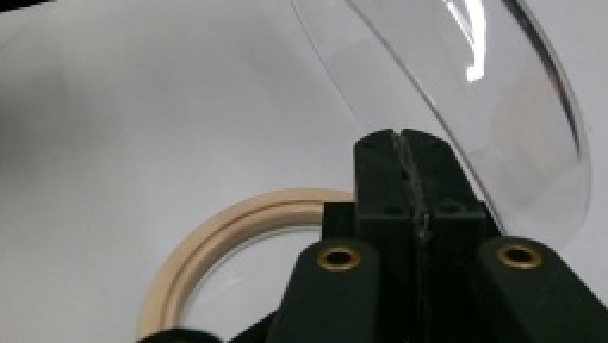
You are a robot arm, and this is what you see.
Question: What's the distance from my viewpoint to point (125, 186)? Report lengths in centimeters. Use a full sentence.
Answer: The estimated depth of point (125, 186) from the camera is 30 centimeters.

Question: What's the camera's distance to point (299, 89)? Report lengths in centimeters. Tell me briefly.
Answer: Point (299, 89) sits 34 centimeters from the camera.

Question: Checking: how far is point (432, 284) from my camera right now? Report lengths in centimeters. Use a full sentence.
Answer: As far as I can tell, point (432, 284) is 7 centimeters from the camera.

Question: what depth is point (53, 220) at
Report lengths in centimeters. Use a full sentence.
Answer: As far as I can tell, point (53, 220) is 29 centimeters from the camera.

Question: Which has the larger distance to the camera, point (8, 279) or point (420, 222)? Use a full sentence.
Answer: Looking at point (8, 279) and point (420, 222), the one further back is point (8, 279).

Question: Please give distance of point (8, 279) from point (432, 284). Report lengths in centimeters. Use a full sentence.
Answer: Taking depth into account, point (8, 279) and point (432, 284) are 25 centimeters apart.

